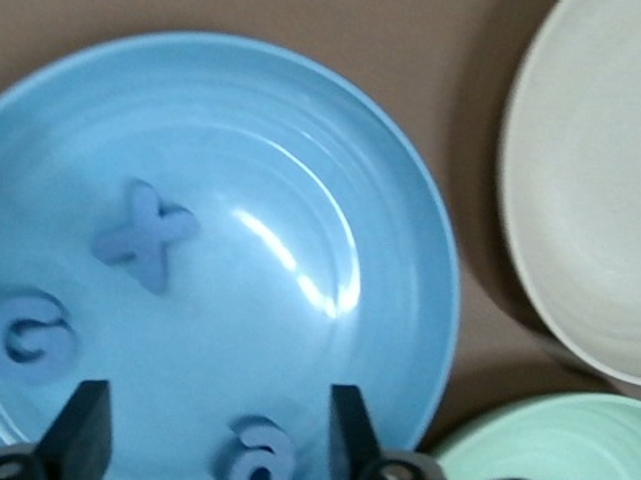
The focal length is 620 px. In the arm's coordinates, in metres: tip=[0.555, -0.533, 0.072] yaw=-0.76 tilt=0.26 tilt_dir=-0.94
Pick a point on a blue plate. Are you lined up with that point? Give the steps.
Blue plate: pixel (183, 217)
Where the gripper would land: (183, 340)
Offset right in the image ≈ 0.000 m
Offset up in the image ≈ 0.047 m
Image right, in the arm's axes = (cos(yaw), sin(yaw)) = (cos(-0.76), sin(-0.76)) = (0.725, -0.689)
Image up, in the arm's axes = (-sin(yaw), cos(yaw)) = (0.689, 0.725)
Move = offset right × image right + offset up × image up = 0.000 × (0.725, -0.689) + 0.047 × (0.689, 0.725) = (0.032, 0.034) m
Target = tip + move = (0.555, -0.533) + (0.032, 0.034) = (0.587, -0.499) m
Distance to move = √(0.032² + 0.034²) = 0.047 m
Lined up (within 0.02 m)? 0.047 ≥ 0.02, so no
